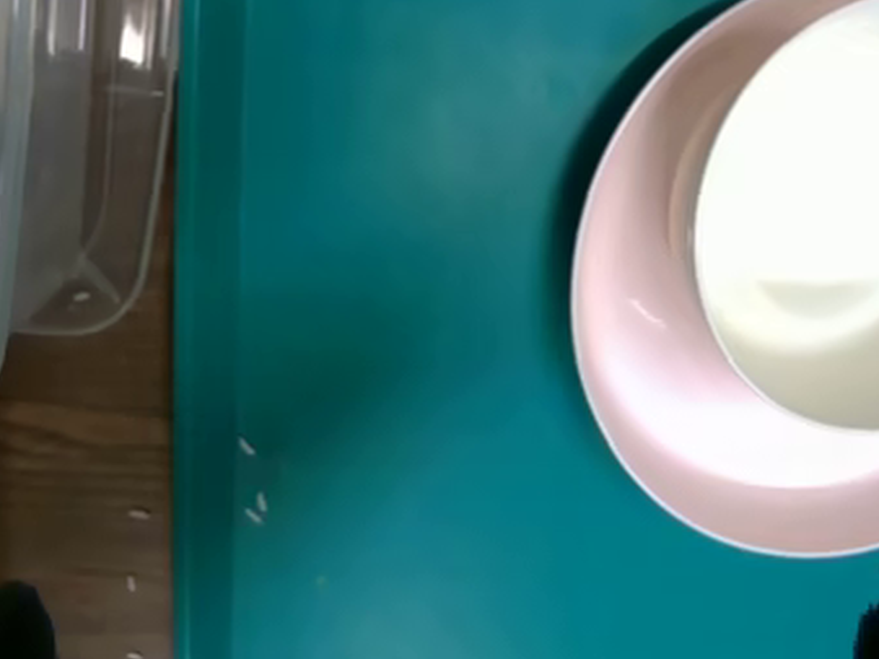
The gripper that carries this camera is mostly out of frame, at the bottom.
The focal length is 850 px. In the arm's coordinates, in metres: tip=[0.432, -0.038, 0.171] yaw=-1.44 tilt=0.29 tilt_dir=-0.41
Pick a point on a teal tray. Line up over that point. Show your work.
Teal tray: at (400, 252)
Where the gripper would land: (367, 326)
Error right in the image ~ 0.010 m
Error up in the image ~ 0.023 m
Image right, in the arm's axes = (cos(yaw), sin(yaw)) = (cos(-1.44), sin(-1.44)) = (0.130, -0.991)
Image up, in the arm's axes = (-sin(yaw), cos(yaw)) = (0.991, 0.130)
Move = error right * image right + error up * image up = 0.010 * (0.130, -0.991) + 0.023 * (0.991, 0.130) = (0.024, -0.007) m
Goal = tip + move = (0.432, -0.038) + (0.024, -0.007) = (0.456, -0.045) m
Length of the move = sqrt(0.024**2 + (-0.007)**2) = 0.025 m
Lined up before the move (within 0.02 m)? 0.025 >= 0.02, so no
